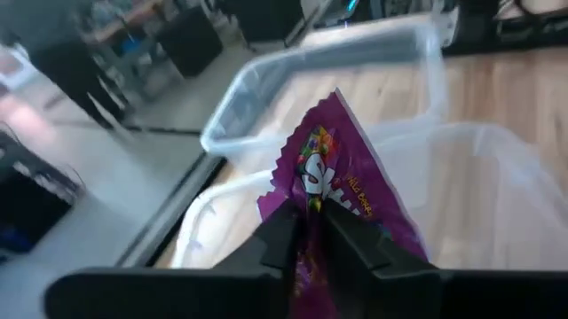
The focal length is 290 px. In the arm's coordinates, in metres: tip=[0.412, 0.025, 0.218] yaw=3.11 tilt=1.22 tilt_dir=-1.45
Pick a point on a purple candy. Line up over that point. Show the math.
Purple candy: pixel (342, 190)
Spot straight below the gripper: (312, 212)
Error right in the picture ≈ 0.013 m
Error up in the picture ≈ 0.001 m
Picture right, in the arm's axes = (cos(yaw), sin(yaw)) = (cos(3.11), sin(3.11)) = (-1.000, 0.032)
Picture up, in the arm's axes = (-sin(yaw), cos(yaw)) = (-0.032, -1.000)
Move = error right × picture right + error up × picture up = 0.013 × (-1.000, 0.032) + 0.001 × (-0.032, -1.000) = (-0.013, -0.001) m
Target = tip + move = (0.412, 0.025) + (-0.013, -0.001) = (0.399, 0.024) m
Distance to move = √((-0.013)² + (-0.001)²) = 0.013 m
Lined up before the move (within 0.02 m)? 0.013 < 0.02, so yes
